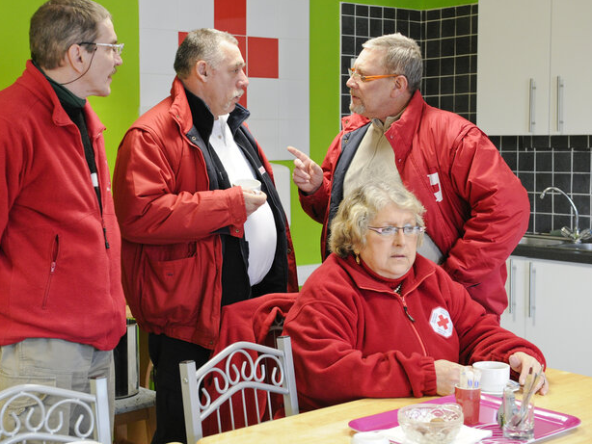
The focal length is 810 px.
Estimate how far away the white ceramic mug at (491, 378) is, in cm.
197.9
